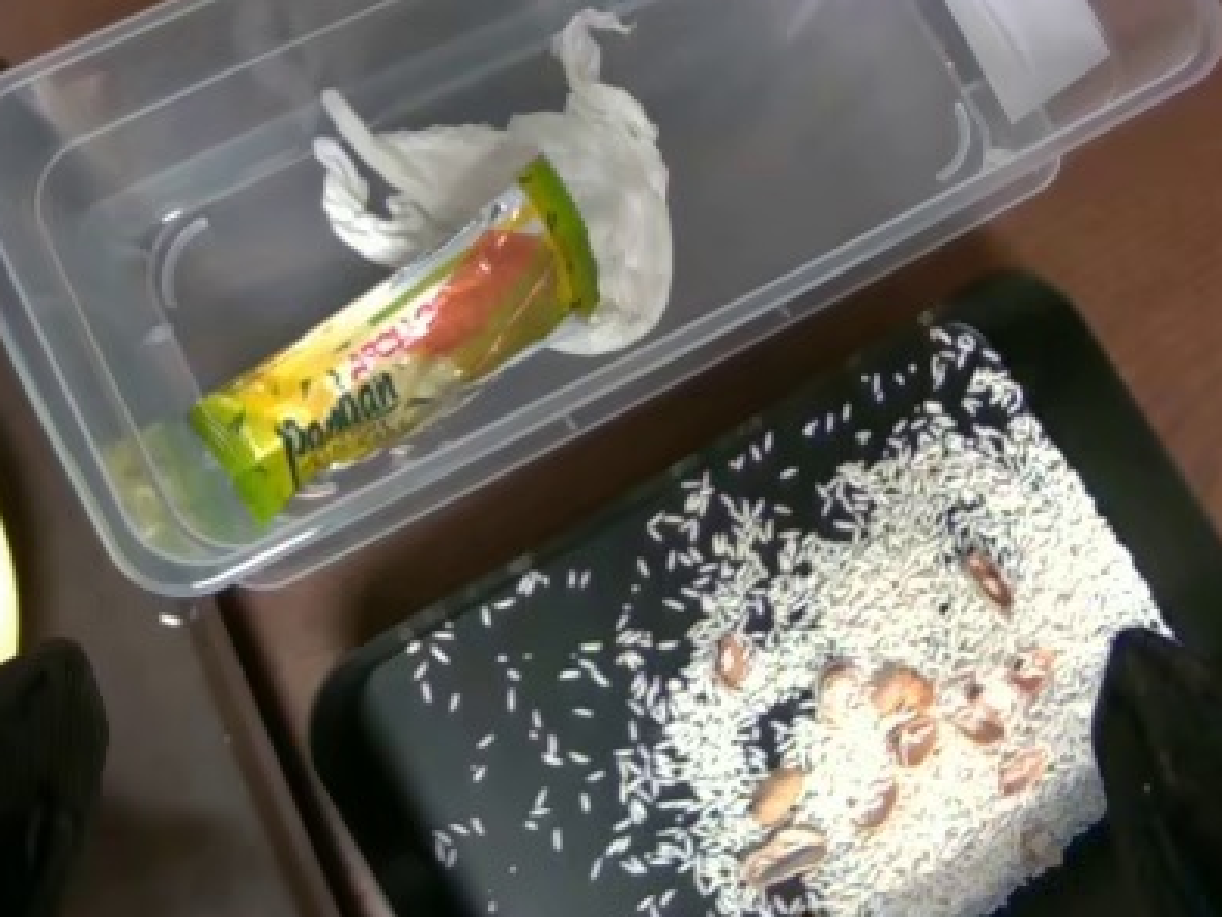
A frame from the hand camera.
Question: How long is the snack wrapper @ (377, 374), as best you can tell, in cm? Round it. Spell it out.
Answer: Thirteen centimetres.

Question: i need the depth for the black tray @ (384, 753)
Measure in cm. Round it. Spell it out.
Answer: Thirty-two centimetres.

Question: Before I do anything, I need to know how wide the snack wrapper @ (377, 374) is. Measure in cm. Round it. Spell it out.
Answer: Four centimetres.

